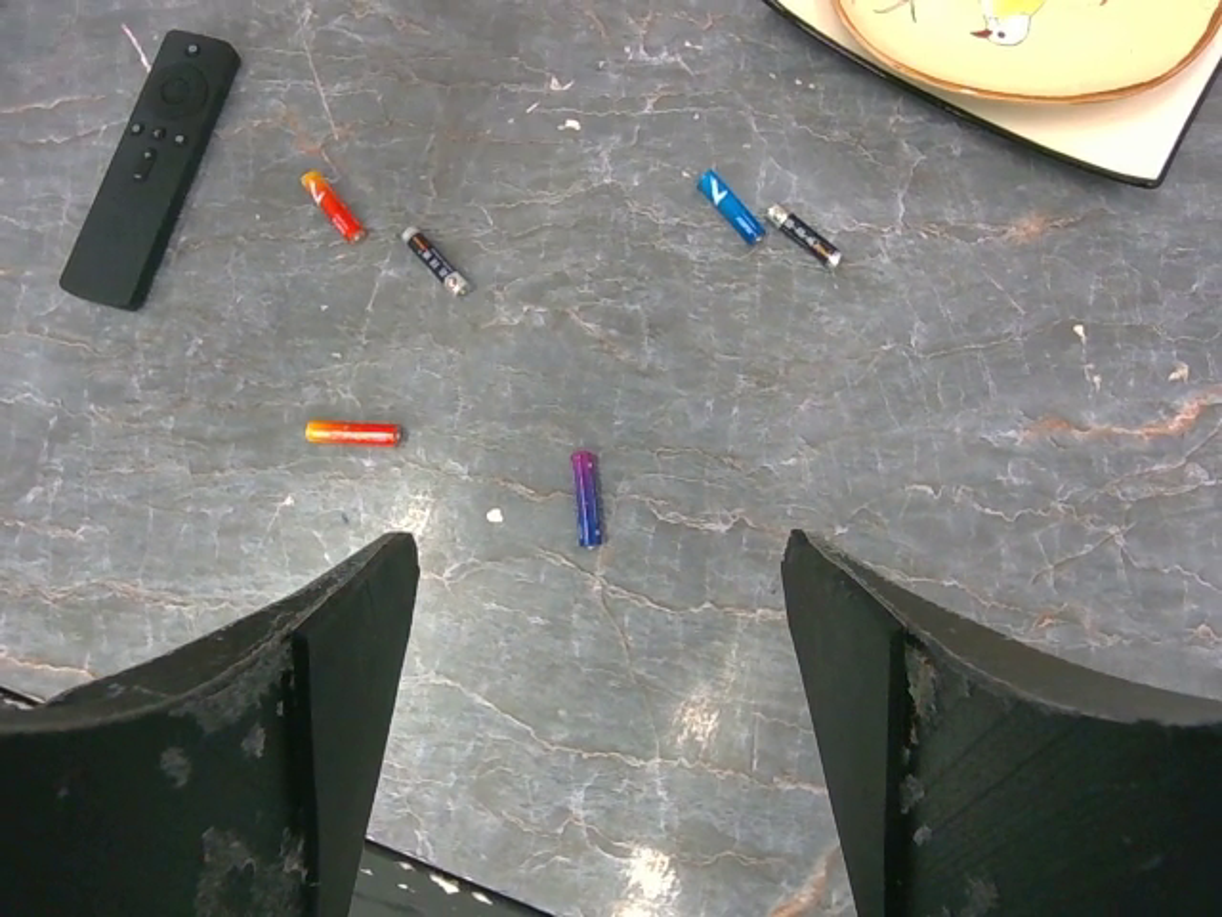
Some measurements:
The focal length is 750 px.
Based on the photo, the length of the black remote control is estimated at 14.9cm.
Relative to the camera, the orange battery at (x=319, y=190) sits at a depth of 36.8cm.
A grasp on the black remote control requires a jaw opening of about 4.1cm.
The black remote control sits 36.9cm from the camera.
